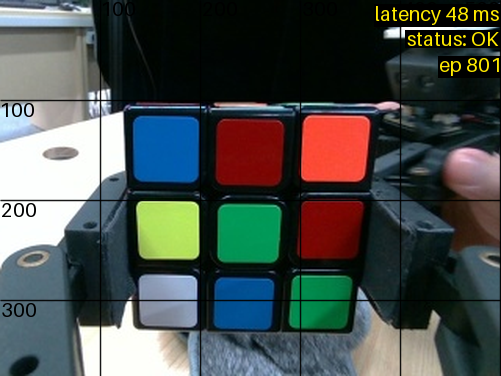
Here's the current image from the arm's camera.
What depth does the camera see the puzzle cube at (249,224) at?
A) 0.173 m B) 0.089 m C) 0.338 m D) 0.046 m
B
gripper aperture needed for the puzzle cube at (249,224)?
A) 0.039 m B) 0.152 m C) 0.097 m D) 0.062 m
D
